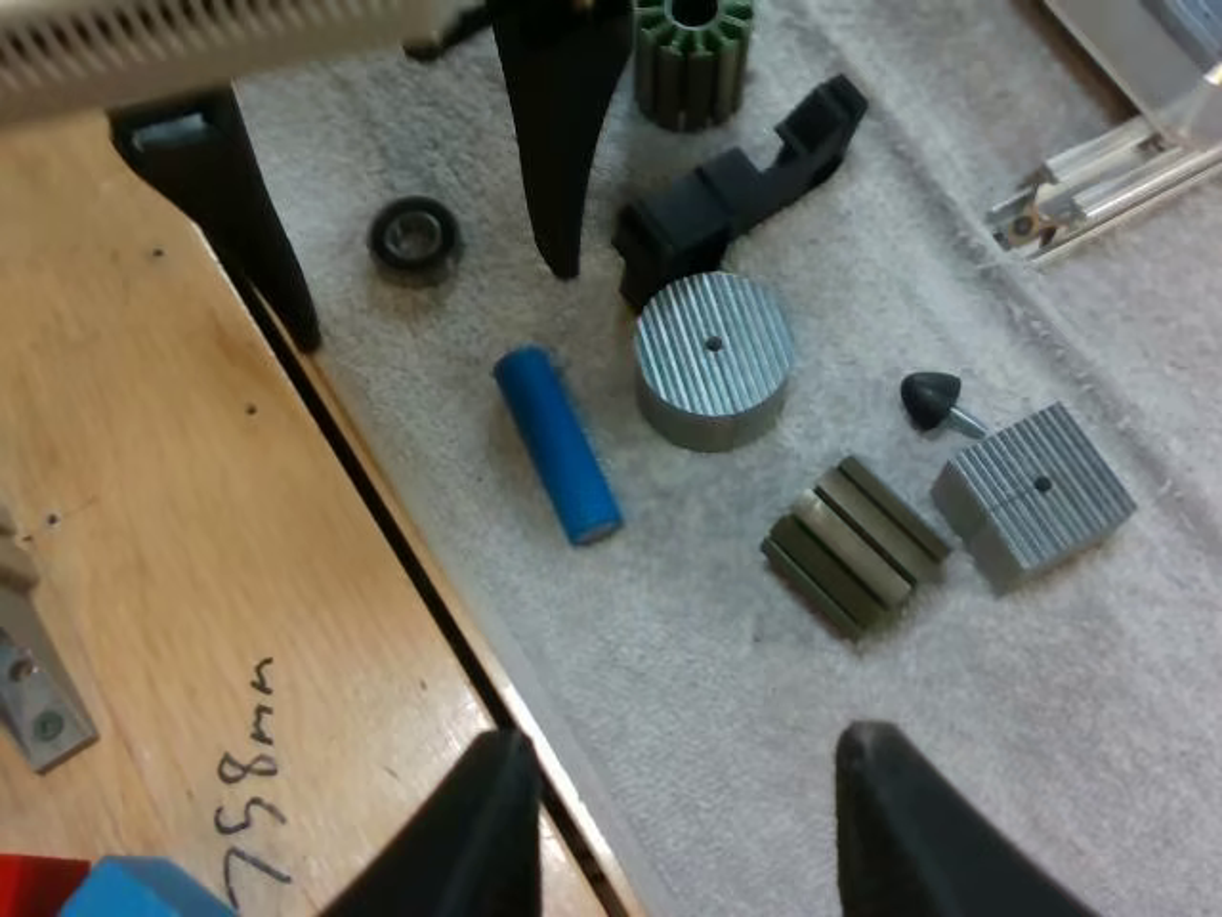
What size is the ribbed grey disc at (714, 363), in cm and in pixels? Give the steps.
Actual span ≈ 5.5 cm
Endpoints: (714, 274), (714, 449)
Span in the image = 449 − 274 = 175 px
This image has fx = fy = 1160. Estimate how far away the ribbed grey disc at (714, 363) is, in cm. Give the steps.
Distance = focal length × actual span ÷ span in the image = 1160 × 5.5 ÷ 175 = 36.5 cm
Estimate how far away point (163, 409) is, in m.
0.380
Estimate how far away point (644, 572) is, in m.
0.360
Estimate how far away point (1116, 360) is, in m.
0.382
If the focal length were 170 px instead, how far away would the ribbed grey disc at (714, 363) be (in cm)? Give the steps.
Distance = focal length × actual span ÷ span in the image = 170 × 5.5 ÷ 175 = 5.3 cm
